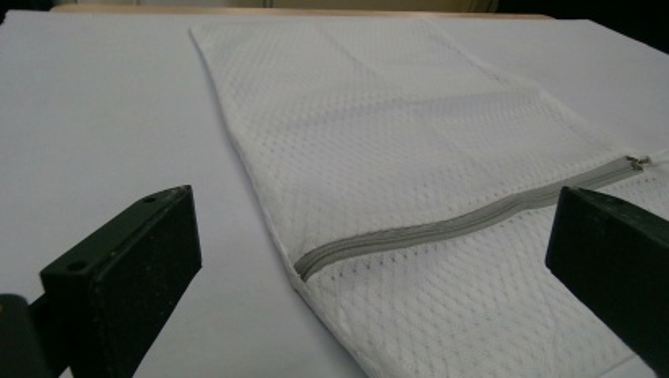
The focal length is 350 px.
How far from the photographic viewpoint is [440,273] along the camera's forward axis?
0.18 m

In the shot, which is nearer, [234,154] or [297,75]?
[234,154]

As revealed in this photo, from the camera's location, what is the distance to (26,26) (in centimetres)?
33.0

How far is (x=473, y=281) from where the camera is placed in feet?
0.59

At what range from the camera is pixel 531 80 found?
372mm

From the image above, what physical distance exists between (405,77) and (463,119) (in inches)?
3.08

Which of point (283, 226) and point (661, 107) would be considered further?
point (661, 107)

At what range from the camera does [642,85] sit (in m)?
0.41

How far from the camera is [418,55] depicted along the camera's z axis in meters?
0.38

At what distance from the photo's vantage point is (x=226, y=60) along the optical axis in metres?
0.32

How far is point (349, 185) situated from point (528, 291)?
0.374 feet

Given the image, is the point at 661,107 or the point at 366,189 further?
the point at 661,107

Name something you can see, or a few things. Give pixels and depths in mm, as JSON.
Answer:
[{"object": "bag", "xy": [414, 159], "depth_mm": 248}]

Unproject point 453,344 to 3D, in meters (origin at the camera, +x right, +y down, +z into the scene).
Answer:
(0.053, 0.070, 0.156)

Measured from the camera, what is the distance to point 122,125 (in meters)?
0.24

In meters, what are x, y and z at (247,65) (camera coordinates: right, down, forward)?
(-0.079, -0.112, 0.321)

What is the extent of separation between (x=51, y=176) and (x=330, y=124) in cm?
17.8

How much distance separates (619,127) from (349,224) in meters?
0.29
